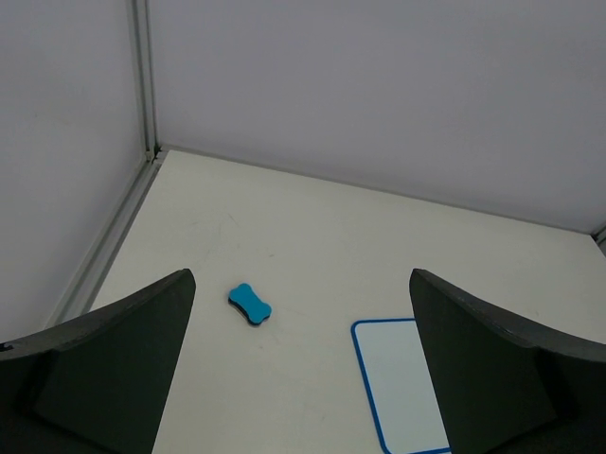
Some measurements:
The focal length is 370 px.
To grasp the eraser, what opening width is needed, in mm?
39 mm
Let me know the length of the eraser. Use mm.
75 mm
